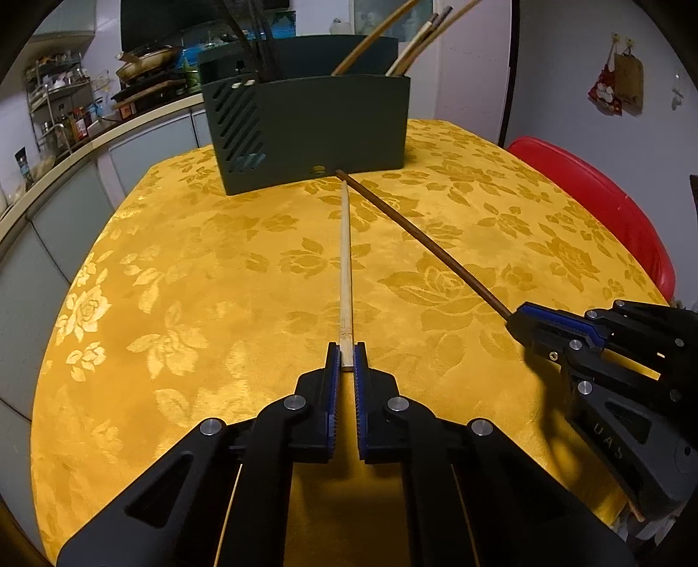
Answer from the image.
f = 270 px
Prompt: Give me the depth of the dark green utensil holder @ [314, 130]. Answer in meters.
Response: Around 0.235 meters

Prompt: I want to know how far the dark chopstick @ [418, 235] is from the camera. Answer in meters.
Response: Around 0.201 meters

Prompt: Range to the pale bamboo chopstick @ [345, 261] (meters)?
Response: Around 0.180 meters

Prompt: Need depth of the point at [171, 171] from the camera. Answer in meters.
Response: Around 0.347 meters

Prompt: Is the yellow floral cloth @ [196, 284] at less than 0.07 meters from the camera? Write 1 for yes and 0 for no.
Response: 0

